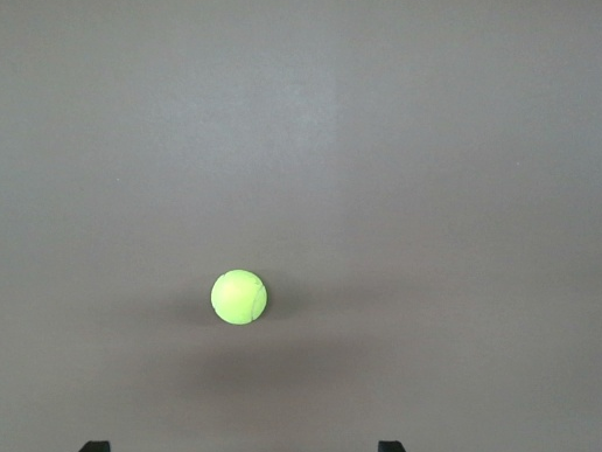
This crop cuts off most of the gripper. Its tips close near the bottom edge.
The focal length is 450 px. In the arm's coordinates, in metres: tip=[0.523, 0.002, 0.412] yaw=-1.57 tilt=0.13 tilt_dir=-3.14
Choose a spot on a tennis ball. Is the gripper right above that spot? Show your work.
Tennis ball: at (238, 294)
Spot straight below the gripper: (265, 255)
Error right in the picture: about -0.031 m
Error up in the picture: about -0.036 m
Picture right, in the arm's axes = (cos(yaw), sin(yaw)) = (cos(-1.57), sin(-1.57)) = (0.001, -1.000)
Picture up, in the arm's axes = (-sin(yaw), cos(yaw)) = (1.000, 0.001)
Move = error right * picture right + error up * picture up = -0.031 * (0.001, -1.000) + (-0.036) * (1.000, 0.001) = (-0.036, 0.031) m
New position = tip + move = (0.523, 0.002) + (-0.036, 0.031) = (0.487, 0.033) m
Distance to move = sqrt((-0.036)^2 + 0.031^2) = 0.048 m
Lined up (within 0.02 m)? 0.048 >= 0.02, so no
